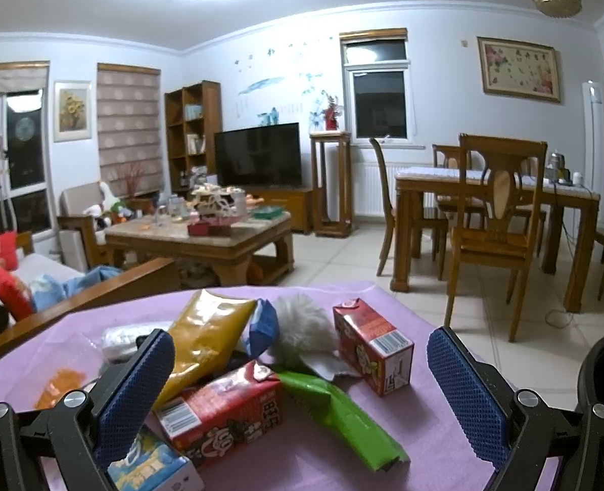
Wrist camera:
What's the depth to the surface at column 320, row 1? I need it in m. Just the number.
2.84

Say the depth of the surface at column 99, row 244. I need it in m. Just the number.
2.32

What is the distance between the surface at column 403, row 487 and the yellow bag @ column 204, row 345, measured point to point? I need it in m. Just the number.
0.16

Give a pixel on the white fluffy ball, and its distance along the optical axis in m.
column 300, row 330, 0.24 m

